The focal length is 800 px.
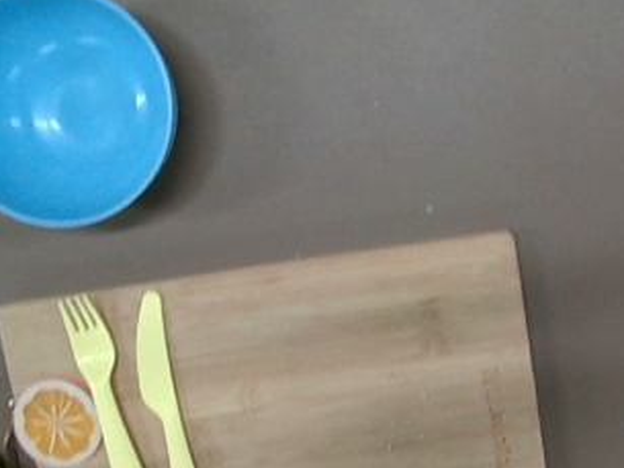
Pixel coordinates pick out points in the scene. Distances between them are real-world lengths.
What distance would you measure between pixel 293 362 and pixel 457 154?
0.546ft

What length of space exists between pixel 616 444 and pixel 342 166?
253 millimetres

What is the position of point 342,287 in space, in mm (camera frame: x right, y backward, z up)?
(20, -496, -33)

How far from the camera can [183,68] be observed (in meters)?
0.510

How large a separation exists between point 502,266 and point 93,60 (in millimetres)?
277

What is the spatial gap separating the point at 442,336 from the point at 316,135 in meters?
0.148

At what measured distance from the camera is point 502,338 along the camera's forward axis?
48.3 cm

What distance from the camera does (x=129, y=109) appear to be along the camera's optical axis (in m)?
0.504

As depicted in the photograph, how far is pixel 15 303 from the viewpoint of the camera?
54.4cm

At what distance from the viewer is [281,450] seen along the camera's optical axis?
51.4 centimetres

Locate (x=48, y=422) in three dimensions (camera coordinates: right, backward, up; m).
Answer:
(-0.166, -0.532, -0.120)

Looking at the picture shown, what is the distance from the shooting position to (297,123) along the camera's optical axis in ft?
1.646

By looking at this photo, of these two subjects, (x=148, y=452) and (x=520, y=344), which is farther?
(x=148, y=452)

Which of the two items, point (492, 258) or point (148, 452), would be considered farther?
point (148, 452)

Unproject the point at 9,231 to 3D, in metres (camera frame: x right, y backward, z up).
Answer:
(-0.191, -0.539, 0.001)

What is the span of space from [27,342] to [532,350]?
1.055 ft

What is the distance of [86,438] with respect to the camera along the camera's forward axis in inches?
20.80

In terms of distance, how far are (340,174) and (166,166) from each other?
110 millimetres

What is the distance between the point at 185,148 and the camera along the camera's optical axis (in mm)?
516

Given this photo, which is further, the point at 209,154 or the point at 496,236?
the point at 209,154

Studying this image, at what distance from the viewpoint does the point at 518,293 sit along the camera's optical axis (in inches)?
18.84
